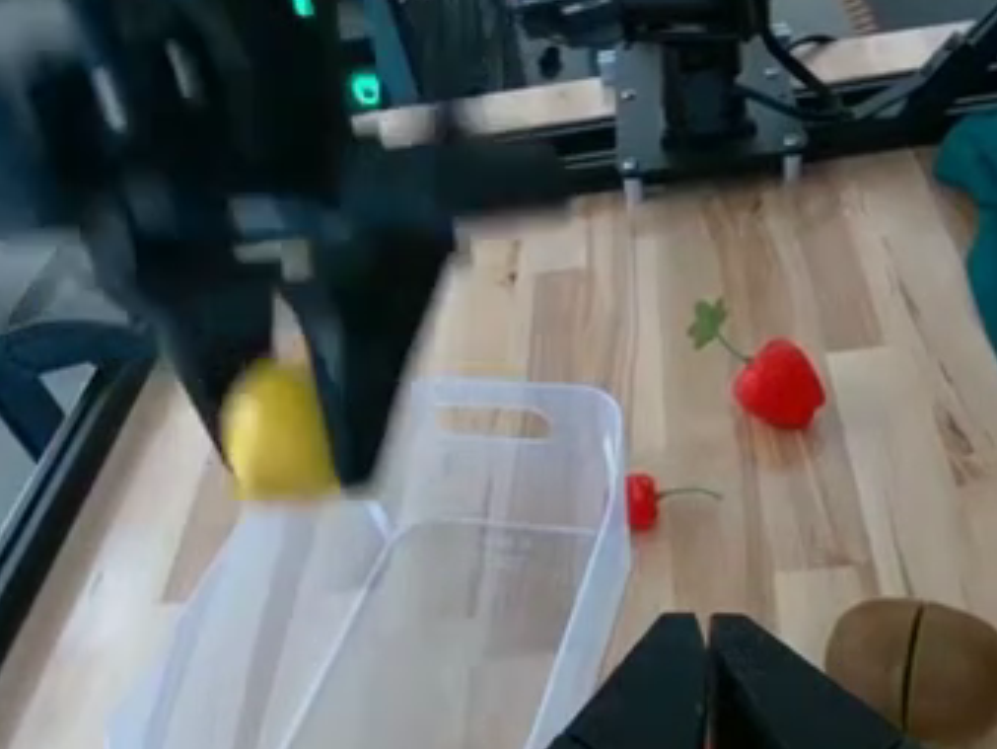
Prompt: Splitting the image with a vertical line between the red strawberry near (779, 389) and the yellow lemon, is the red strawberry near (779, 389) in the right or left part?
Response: right

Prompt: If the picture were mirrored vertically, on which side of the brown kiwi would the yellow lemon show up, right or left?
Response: left

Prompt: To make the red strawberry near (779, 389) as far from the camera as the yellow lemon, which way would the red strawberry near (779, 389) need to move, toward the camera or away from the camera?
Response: toward the camera

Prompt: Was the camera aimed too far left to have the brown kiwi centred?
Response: yes

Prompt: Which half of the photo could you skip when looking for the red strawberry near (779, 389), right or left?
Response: left

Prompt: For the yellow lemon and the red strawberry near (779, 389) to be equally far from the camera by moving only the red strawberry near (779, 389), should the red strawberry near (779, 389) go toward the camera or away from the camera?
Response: toward the camera

